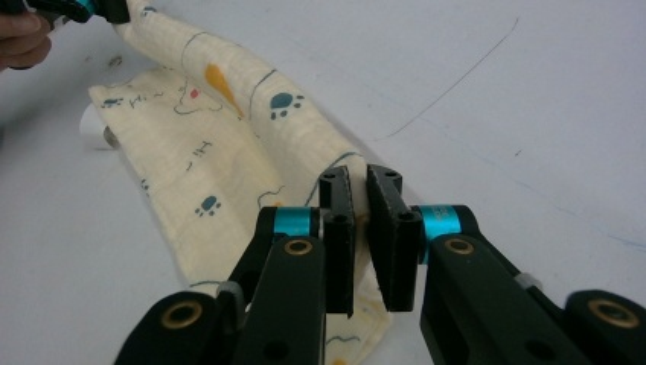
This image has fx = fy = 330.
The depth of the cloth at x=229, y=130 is 22.1 centimeters.
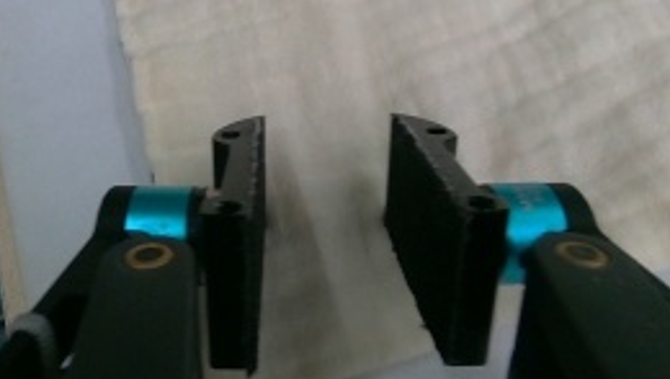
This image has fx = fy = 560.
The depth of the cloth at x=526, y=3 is 13.1 centimeters.
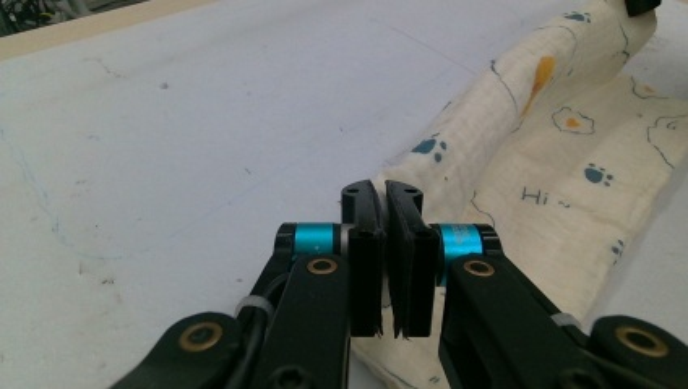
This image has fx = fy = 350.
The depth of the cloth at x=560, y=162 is 21.4 centimeters.
